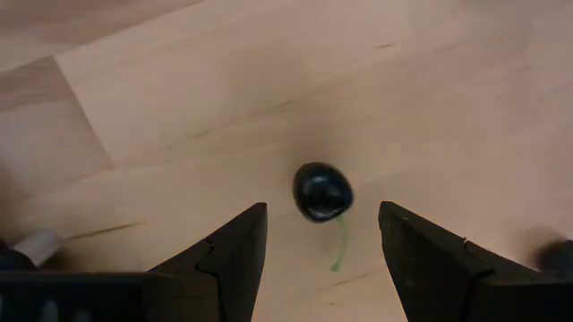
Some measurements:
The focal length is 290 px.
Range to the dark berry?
115 mm

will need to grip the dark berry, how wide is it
23 mm

